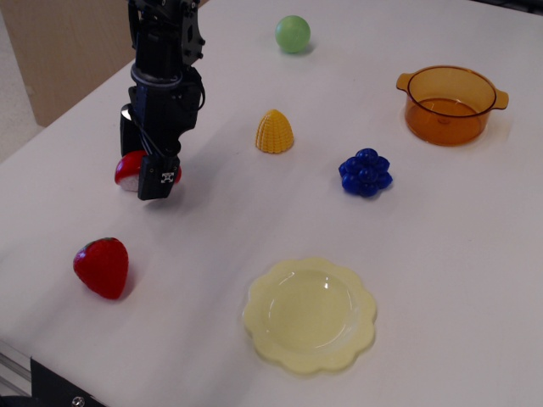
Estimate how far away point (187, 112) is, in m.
0.437
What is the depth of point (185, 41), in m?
0.383
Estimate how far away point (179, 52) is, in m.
0.388
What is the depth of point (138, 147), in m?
0.494
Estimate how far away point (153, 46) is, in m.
0.386
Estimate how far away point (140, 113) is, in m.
0.430
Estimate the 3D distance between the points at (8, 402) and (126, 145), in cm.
27.6
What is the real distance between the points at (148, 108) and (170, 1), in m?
0.096
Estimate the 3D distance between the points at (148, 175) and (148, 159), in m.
0.014
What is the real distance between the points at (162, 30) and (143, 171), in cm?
11.6
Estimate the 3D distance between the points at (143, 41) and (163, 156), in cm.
8.8
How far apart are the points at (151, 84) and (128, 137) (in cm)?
9.7
